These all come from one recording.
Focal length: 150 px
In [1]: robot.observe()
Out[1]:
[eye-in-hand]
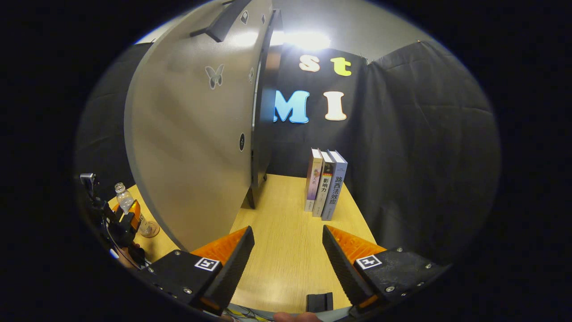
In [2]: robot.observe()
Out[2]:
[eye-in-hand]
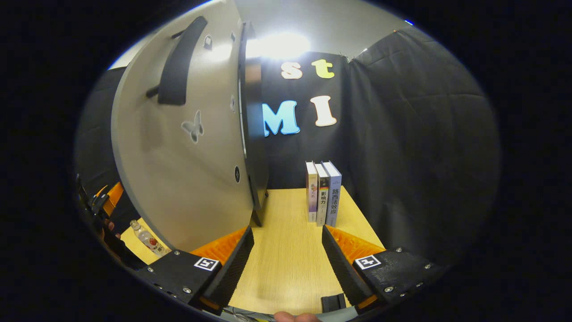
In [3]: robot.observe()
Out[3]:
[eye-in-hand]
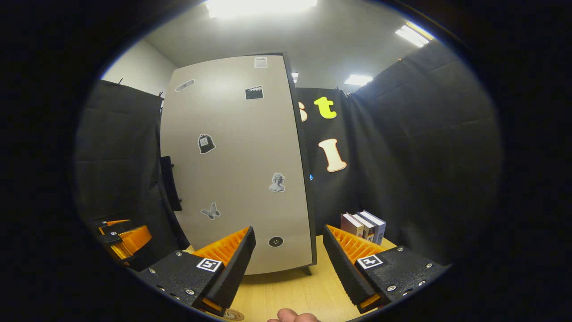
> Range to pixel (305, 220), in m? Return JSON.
{"estimate_m": 0.351}
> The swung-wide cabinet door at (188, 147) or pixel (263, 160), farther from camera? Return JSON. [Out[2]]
{"estimate": "pixel (263, 160)"}
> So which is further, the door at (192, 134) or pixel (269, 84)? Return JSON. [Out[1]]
{"estimate": "pixel (269, 84)"}
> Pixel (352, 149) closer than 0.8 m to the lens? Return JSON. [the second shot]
{"estimate": false}
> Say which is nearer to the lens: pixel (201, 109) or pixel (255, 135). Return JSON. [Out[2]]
{"estimate": "pixel (201, 109)"}
